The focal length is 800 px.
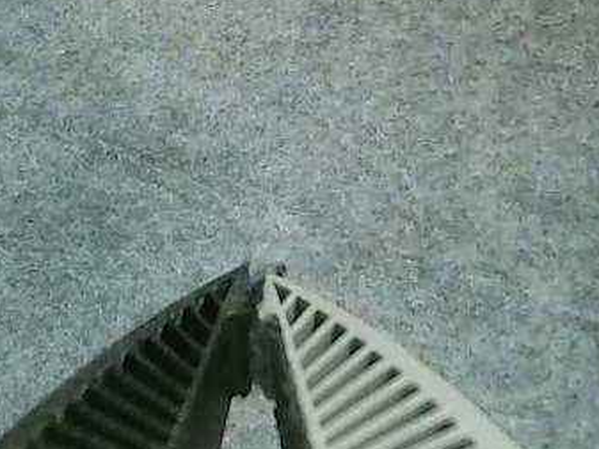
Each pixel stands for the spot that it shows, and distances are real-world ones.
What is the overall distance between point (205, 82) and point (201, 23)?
0.02m

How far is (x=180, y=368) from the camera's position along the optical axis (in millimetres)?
108

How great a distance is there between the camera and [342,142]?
232 millimetres

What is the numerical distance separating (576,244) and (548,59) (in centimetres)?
6.0

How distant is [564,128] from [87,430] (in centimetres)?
18.3

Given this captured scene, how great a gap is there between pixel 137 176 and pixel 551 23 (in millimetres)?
136

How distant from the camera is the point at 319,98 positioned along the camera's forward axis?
23.7 cm

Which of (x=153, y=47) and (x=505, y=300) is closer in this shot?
(x=505, y=300)

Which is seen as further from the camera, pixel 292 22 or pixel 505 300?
pixel 292 22

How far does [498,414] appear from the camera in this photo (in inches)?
8.10

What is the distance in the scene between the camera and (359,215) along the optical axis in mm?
224

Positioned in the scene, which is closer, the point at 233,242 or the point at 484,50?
the point at 233,242

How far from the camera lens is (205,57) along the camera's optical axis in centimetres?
24.2

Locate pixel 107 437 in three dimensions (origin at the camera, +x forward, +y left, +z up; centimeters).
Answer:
(9.2, 2.2, -2.4)

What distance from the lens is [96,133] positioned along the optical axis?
0.761ft

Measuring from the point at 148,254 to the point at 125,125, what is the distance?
4.1cm

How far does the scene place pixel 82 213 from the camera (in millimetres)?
223

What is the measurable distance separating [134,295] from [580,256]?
121mm

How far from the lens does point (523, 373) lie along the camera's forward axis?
0.687ft

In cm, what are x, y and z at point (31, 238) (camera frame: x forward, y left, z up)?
(22.0, 7.4, -0.4)

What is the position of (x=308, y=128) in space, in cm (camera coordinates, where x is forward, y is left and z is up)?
(23.4, -0.3, 2.8)
